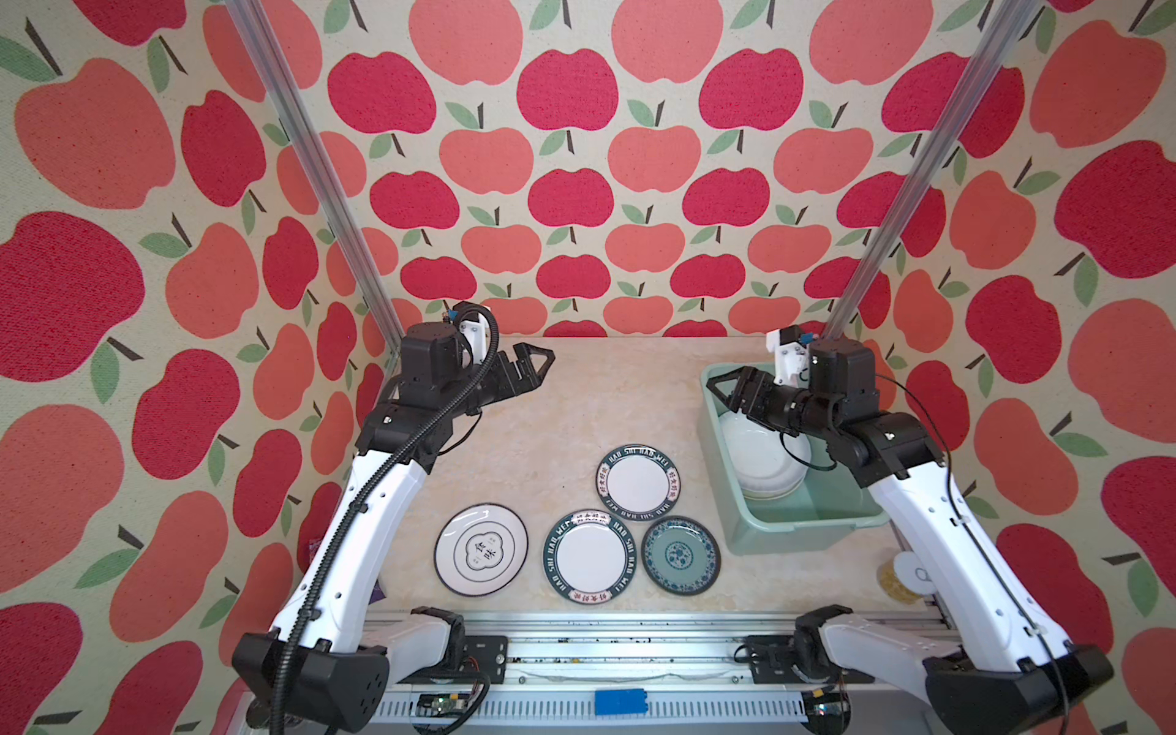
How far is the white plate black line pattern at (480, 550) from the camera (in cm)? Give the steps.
Edge pixels: (451, 520), (509, 579)
True size ~ 16.5 cm
Size in the image = sqrt((509 - 451)**2 + (579 - 520)**2) = 83 px
Focal length ~ 450 px
Depth = focal length * true size / size in the image = 450 * 16.5 / 83 = 89.5 cm
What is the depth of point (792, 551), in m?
0.875
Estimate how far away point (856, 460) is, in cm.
47.8
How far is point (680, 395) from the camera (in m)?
1.131
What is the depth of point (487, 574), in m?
0.839
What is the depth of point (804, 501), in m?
0.941
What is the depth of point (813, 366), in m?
0.538
